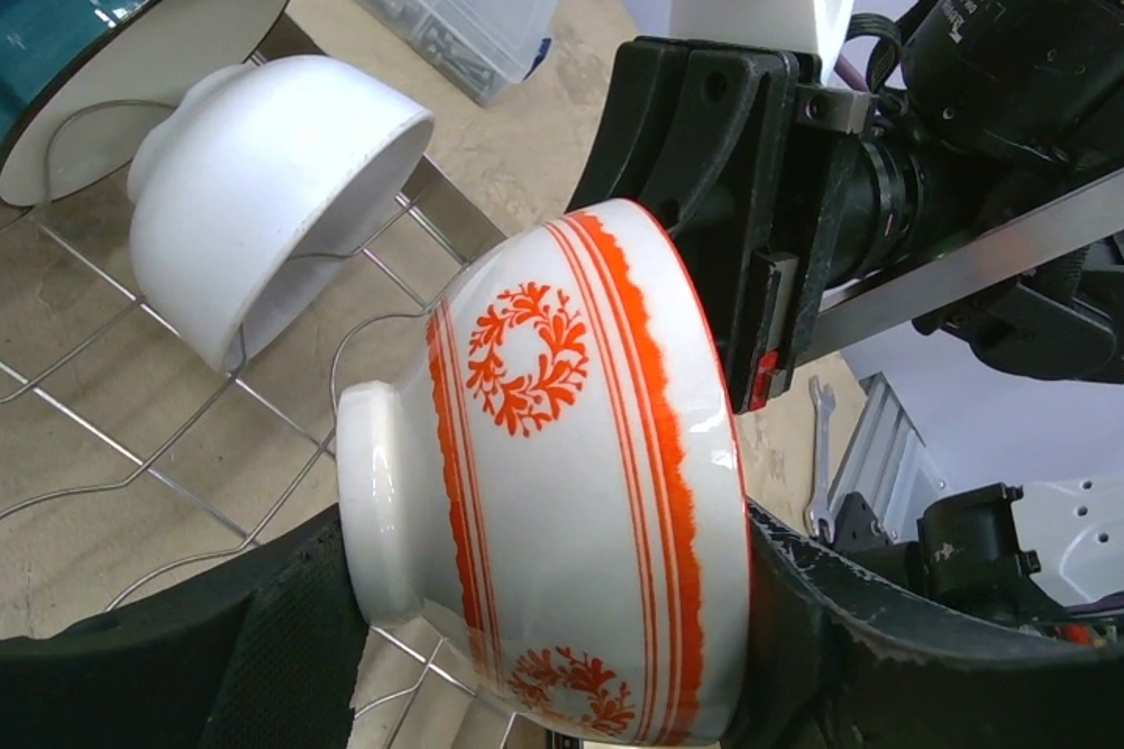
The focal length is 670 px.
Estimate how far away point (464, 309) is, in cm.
11.3
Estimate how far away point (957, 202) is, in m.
0.229
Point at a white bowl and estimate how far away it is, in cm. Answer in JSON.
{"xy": [270, 170], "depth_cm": 17.4}
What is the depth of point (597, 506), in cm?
9.7
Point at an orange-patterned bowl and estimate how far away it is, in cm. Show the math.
Position in the image: (540, 472)
Endpoints: (343, 515), (737, 461)
Apparent span = √((737 - 343)² + (515 - 461)²) = 398 px
Real span ≈ 6.5 cm
Distance from the camera = focal length × real span / apparent span = 670 × 6.5 / 398 = 10.9 cm
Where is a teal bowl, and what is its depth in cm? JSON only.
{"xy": [22, 61], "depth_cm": 15.0}
